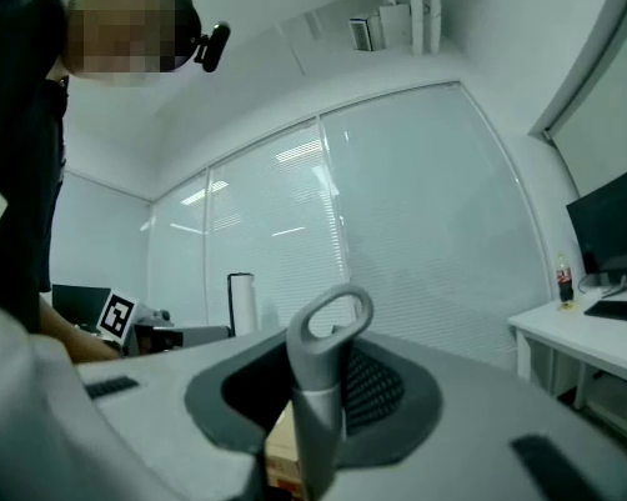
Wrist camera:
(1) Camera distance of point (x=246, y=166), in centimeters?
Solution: Approx. 143.4 cm.
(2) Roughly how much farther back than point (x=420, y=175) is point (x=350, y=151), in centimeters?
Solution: Approx. 17.8 cm.
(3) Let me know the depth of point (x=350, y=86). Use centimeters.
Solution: Approx. 115.8 cm.
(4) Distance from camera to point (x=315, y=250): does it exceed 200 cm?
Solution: No.
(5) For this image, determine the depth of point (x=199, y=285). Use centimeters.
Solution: Approx. 146.6 cm.
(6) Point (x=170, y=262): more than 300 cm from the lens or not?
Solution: No.
